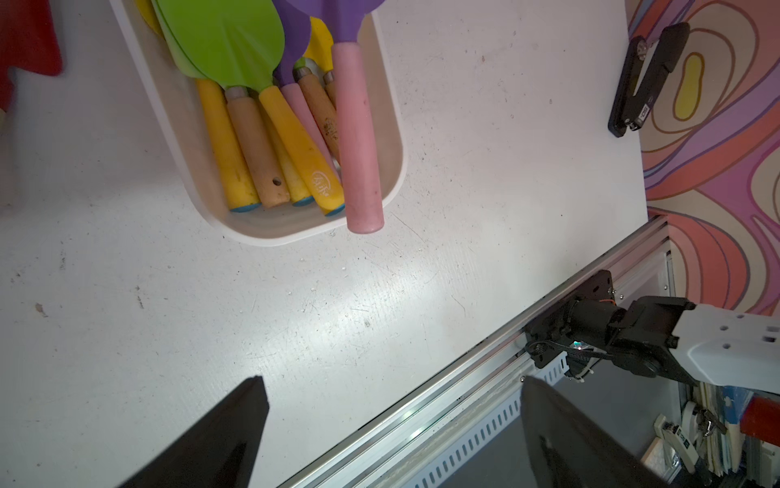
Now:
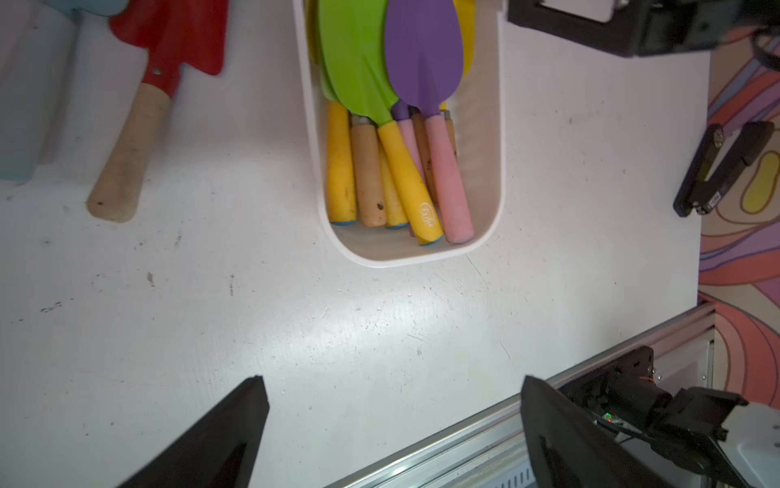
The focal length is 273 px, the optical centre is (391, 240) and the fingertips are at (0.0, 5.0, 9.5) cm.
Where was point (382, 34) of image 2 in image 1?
out of view
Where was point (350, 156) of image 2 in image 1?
[233, 135]
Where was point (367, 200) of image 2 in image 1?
[260, 178]
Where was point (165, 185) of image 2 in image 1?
[29, 207]
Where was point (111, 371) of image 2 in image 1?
[21, 413]
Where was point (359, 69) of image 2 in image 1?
[224, 37]
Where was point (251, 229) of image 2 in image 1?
[146, 235]
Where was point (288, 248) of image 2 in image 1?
[195, 247]
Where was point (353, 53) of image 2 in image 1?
[213, 21]
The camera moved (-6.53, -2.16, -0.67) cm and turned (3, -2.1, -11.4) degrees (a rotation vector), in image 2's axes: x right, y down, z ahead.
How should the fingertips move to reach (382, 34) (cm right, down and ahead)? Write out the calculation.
Same point in image 1: out of view, so can't triangulate
Depth ≈ 21.1 cm
Right of the camera ≈ -0.7 cm
Down from the camera ≈ -14.9 cm
From the fingertips = (right, down, depth) - fingertips = (-0.7, -14.9, 21.1) - (0.0, 5.0, 9.5) = (-0.7, -19.9, 11.6) cm
Is that point where the fingertips would close? no
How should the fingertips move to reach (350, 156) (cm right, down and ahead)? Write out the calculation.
Same point in image 1: (233, 135)
Lens distortion: small
Without the rotation = (233, 135) rotated by (-3, 2.1, 11.4) degrees = (270, 126)
Parallax in x = 270 - 350 = -80 px
Pixels from centre = 270 - 391 = -121 px
Depth = (focal length × move right - pixels from centre × move ahead) / parallax = (273 × (-6.53) - (-121) × (-0.67)) / (-80) = (-1782.69 - 81.07) / (-80) = -1863.76 / (-80) = 23.3 cm
Right of the camera ≈ -3.5 cm
Down from the camera ≈ -6.7 cm
From the fingertips = (right, down, depth) - fingertips = (-3.5, -6.7, 23.3) - (0.0, 5.0, 9.5) = (-3.5, -11.7, 13.8) cm
Is that point where the fingertips would close? no
